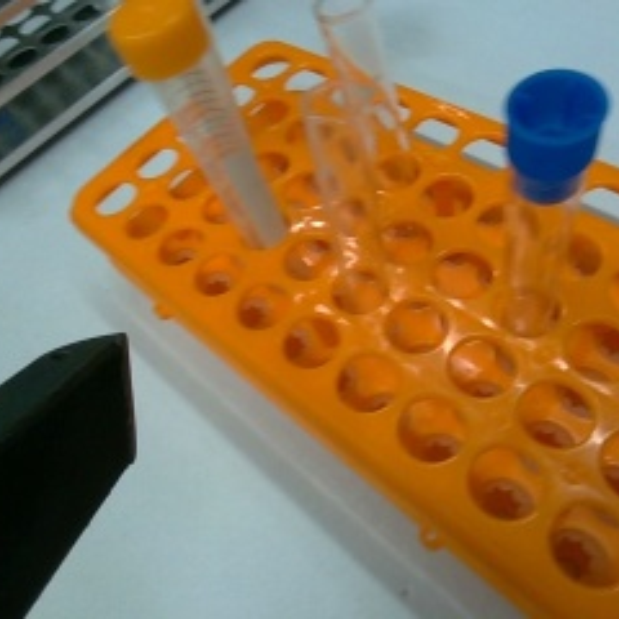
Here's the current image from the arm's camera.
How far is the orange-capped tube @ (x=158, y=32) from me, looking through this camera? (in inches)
The orange-capped tube @ (x=158, y=32) sits about 4.8 in away.

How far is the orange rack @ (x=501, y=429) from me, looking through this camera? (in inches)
The orange rack @ (x=501, y=429) sits about 5.6 in away.

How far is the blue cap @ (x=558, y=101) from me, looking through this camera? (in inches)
The blue cap @ (x=558, y=101) sits about 3.7 in away.

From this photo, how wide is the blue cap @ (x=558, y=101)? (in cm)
Somewhere near 1.3 cm.

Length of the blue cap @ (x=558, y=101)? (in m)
It comes to about 0.022 m.

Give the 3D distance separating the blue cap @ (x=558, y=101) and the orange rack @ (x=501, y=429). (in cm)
8.2 cm

